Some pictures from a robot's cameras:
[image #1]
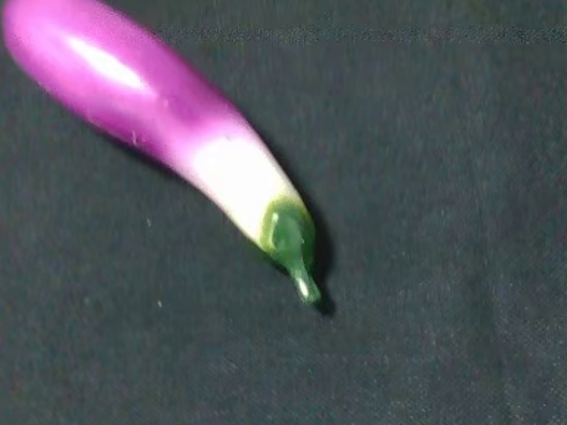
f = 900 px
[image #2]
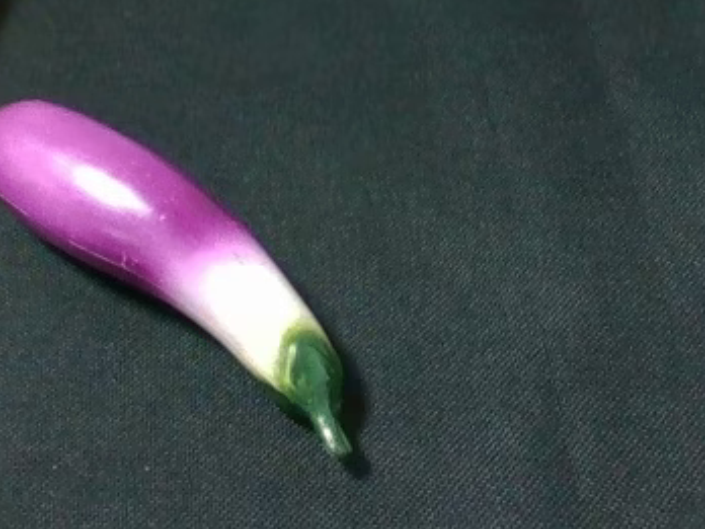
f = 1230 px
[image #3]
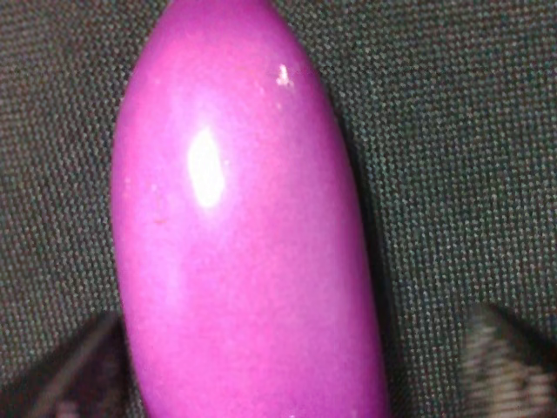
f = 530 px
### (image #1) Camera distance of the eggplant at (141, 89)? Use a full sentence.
Relative to the camera, the eggplant at (141, 89) sits at a depth of 37.5cm.

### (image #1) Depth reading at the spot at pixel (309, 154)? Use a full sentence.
Relative to the camera, the spot at pixel (309, 154) sits at a depth of 40.9cm.

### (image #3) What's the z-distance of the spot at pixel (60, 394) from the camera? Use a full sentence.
Measured from the camera, the spot at pixel (60, 394) is 9.0cm away.

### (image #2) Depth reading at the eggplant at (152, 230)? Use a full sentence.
The eggplant at (152, 230) has a depth from the camera of 42.7cm.

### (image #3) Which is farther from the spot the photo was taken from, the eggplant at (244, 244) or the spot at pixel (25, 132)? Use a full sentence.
Between the eggplant at (244, 244) and the spot at pixel (25, 132), the object deeper in the scene is the spot at pixel (25, 132).

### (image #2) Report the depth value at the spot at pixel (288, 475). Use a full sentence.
From the lens, the spot at pixel (288, 475) is about 41.7cm away.

